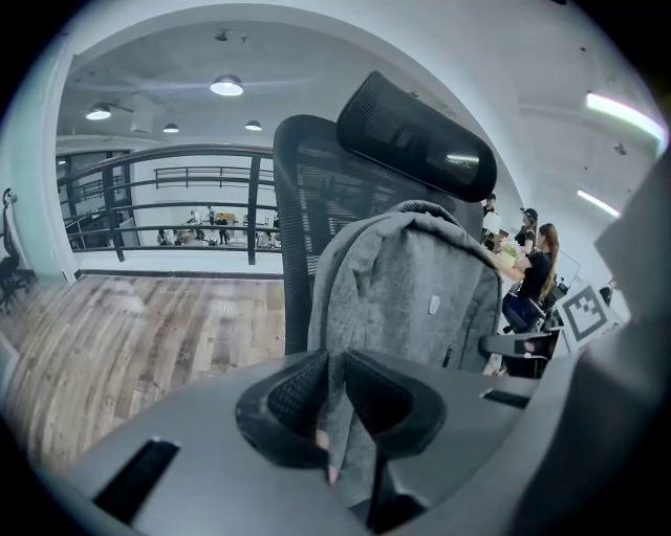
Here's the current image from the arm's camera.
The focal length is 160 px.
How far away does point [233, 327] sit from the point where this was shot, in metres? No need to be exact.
Roughly 0.84 metres.
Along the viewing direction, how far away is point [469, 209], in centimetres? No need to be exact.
About 32 centimetres from the camera.
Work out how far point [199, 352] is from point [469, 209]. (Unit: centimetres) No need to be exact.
That's roughly 126 centimetres.
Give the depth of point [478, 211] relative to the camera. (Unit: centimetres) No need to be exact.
33 centimetres.
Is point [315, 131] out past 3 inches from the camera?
Yes.
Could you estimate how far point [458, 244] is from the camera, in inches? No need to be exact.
Roughly 6 inches.
